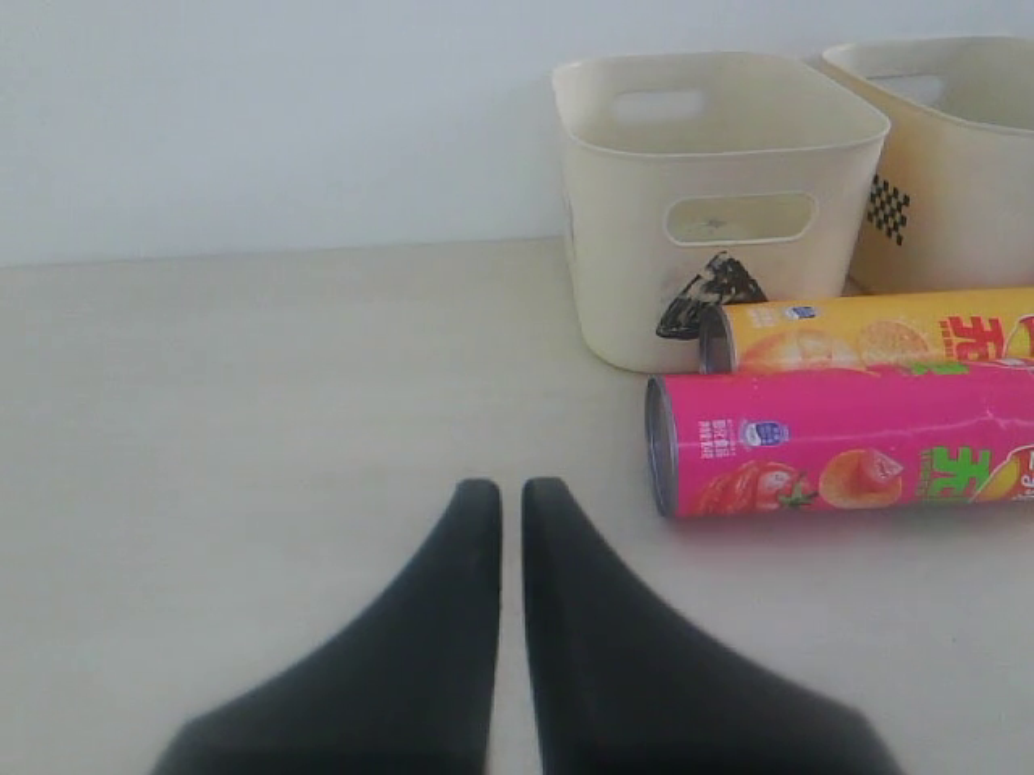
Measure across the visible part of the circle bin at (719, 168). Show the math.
Real size ≈ 16.1 cm
Edges: (569, 221), (866, 196)
Size in the image = √((866 − 569)² + (221 − 196)²) = 298 px
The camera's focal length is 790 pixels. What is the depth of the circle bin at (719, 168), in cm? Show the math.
Depth = focal length × real size ÷ size in the image = 790 × 16.1 ÷ 298 = 42.7 cm
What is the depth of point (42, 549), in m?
0.382
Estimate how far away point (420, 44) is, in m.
0.598
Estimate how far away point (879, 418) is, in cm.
34.2
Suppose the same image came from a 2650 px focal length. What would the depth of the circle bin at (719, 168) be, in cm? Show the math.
Depth = focal length × real size ÷ size in the image = 2650 × 16.1 ÷ 298 = 143.2 cm
